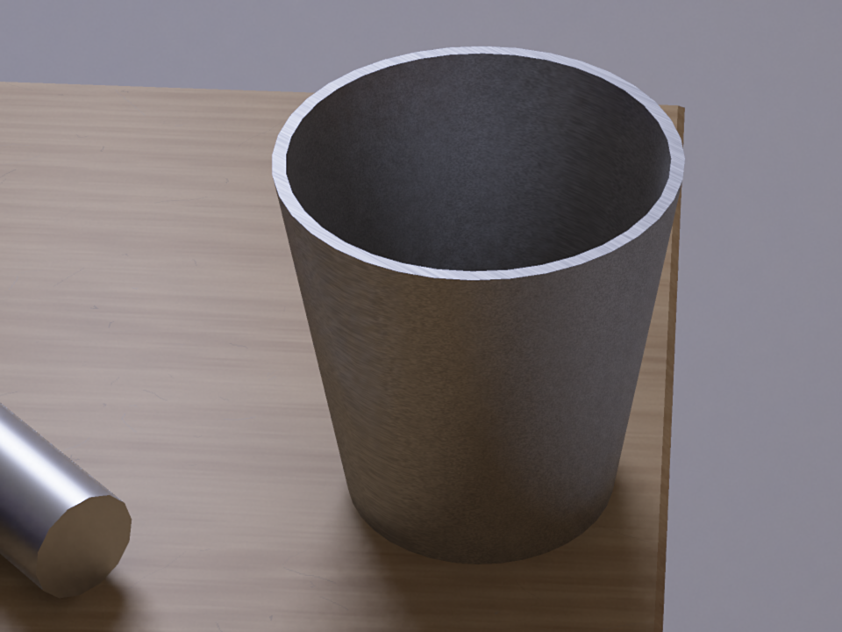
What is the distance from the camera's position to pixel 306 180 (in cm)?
70.1

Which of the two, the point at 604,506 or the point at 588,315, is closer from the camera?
the point at 588,315

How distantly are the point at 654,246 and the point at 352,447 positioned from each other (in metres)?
0.089

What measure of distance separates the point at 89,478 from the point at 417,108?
115 mm

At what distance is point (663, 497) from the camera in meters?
0.733

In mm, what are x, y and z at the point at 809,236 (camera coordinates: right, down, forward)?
(297, -61, 2354)

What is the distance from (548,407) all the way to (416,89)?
8.8cm

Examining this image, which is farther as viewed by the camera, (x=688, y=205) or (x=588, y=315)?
(x=688, y=205)

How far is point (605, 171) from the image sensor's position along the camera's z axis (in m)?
0.717

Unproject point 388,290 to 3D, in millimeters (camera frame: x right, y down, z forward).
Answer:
(-7, -5, 656)

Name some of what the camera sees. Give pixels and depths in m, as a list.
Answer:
- cup [479,360]: 0.665 m

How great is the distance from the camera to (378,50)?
8.449 feet

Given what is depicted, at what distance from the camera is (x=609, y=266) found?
65.8 centimetres

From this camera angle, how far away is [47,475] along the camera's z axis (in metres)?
0.701

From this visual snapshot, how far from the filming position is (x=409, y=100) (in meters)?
0.720

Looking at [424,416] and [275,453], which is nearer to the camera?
[424,416]

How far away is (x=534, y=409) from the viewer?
2.227 feet

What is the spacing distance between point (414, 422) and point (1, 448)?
9.9 centimetres
